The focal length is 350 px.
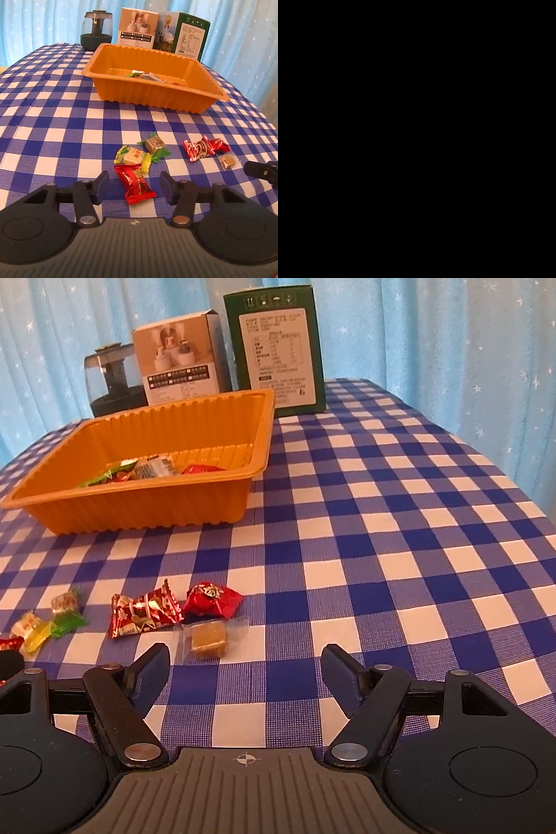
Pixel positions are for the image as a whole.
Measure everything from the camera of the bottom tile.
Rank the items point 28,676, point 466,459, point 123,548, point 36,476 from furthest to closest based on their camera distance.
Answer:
point 466,459, point 36,476, point 123,548, point 28,676

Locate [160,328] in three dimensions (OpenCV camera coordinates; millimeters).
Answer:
(-184, -378, 471)

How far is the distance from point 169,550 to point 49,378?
100.2cm

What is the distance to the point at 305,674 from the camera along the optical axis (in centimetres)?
18.8

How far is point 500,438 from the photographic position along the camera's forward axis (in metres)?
0.71

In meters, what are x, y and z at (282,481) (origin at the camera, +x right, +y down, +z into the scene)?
(0.006, -0.076, 0.355)

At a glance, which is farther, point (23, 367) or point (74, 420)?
point (23, 367)

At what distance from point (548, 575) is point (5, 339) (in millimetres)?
1468

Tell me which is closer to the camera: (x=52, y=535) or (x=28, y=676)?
(x=28, y=676)

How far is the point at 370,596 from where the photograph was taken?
0.748 feet

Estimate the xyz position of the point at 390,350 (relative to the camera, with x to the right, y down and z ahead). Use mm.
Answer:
(274, -482, 703)

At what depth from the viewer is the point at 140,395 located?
0.58m

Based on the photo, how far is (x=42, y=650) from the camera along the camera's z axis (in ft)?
0.69

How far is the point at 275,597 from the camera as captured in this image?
0.24m

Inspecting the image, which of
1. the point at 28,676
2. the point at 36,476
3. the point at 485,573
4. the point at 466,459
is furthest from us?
the point at 466,459

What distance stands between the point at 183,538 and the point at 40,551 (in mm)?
166

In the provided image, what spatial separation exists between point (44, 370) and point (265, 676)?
1.16 m

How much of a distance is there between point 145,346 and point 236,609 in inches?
20.02

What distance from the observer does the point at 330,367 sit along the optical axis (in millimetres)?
717

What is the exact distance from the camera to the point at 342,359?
2.296 feet

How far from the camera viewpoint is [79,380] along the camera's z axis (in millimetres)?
856

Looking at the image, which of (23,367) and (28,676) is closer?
(28,676)

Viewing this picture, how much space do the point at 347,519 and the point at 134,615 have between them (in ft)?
0.61
